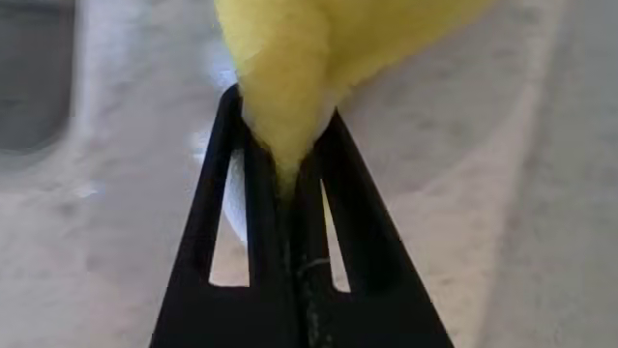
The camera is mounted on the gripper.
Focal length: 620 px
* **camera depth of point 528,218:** 15.5 centimeters
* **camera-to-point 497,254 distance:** 15.5 centimeters
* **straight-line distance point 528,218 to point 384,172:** 3.6 centimeters
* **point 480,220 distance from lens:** 15.3 centimeters
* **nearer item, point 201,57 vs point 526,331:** point 201,57
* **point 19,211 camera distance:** 13.0 centimeters
